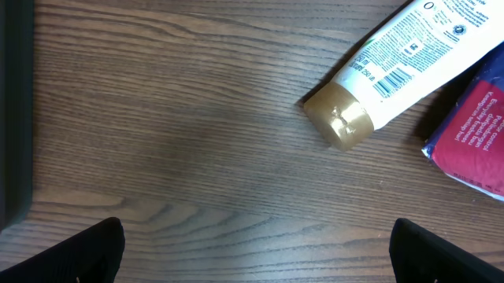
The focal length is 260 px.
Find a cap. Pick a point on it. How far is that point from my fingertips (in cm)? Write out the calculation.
Where the fingertips would meet: at (250, 232), depth: about 9.5 cm
Cap: at (336, 113), depth: about 17.0 cm
Ahead = object depth - fingertip depth = 17.0 - 9.5 = 7.5 cm
Right of the fingertips: about 5.7 cm
Down from the fingertips: about -5.3 cm
Total distance = sqrt(ahead^2 + right^2 + down^2) = sqrt(7.5^2 + 5.7^2 + (-5.3)^2) = 10.8 cm
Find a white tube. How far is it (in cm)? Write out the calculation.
Position in the image: (443, 32)
Opposite edges: (383, 28), (431, 92)
Size in the image = sqrt((431 - 383)^2 + (92 - 28)^2) = 80 px
Actual size: about 5.6 cm
Depth = focal length * actual size / size in the image = 260 * 5.6 / 80 = 18.2 cm
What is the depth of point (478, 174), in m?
0.169
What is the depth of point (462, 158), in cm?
17.4
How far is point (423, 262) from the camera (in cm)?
7.1
